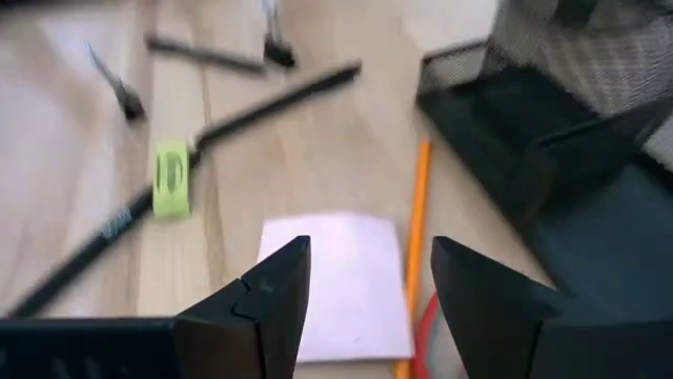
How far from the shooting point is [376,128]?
24.2 cm

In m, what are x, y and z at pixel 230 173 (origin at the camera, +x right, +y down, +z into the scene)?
(-0.071, -0.012, 0.226)

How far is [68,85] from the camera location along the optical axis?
30.1 cm

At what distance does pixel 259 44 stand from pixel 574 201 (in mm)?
284

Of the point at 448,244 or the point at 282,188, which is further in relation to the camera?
the point at 282,188

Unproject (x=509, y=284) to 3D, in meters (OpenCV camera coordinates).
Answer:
(0.036, 0.020, 0.071)

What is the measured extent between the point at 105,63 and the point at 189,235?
0.761 ft

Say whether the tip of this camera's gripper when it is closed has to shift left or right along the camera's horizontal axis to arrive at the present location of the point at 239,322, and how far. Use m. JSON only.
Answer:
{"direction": "left", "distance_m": 0.027}

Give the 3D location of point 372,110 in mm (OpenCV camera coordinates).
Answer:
(26, -60, 254)

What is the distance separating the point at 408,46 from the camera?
0.301 m

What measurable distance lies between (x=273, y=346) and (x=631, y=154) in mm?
235

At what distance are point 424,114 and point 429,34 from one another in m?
0.114

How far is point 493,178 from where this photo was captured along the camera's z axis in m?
0.191

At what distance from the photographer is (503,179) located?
183 mm

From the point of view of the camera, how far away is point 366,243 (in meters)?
0.186

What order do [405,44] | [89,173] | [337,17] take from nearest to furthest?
[89,173] → [405,44] → [337,17]

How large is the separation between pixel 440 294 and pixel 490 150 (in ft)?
0.375

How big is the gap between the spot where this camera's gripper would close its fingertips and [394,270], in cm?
7.2

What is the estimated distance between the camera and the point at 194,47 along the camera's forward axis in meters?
0.314

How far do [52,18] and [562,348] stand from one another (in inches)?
21.05

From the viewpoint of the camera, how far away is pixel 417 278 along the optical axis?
0.571 feet

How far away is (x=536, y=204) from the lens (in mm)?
165

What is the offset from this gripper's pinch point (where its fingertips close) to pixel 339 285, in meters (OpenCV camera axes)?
(-0.010, 0.030, 0.065)

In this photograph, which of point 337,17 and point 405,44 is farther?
point 337,17

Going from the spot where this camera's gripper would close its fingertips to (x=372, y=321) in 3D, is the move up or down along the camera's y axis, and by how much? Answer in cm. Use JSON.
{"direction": "down", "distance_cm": 4.3}

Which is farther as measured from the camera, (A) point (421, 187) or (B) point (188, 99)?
(B) point (188, 99)

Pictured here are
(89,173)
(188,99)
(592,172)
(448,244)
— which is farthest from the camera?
(188,99)
